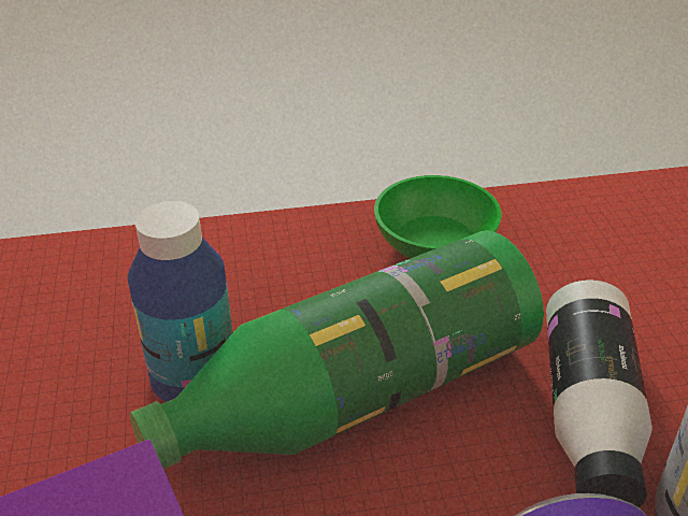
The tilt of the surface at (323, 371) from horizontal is 45°.
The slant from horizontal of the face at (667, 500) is 90°.
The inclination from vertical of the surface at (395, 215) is 39°.
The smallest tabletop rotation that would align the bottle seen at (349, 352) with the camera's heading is 60°.
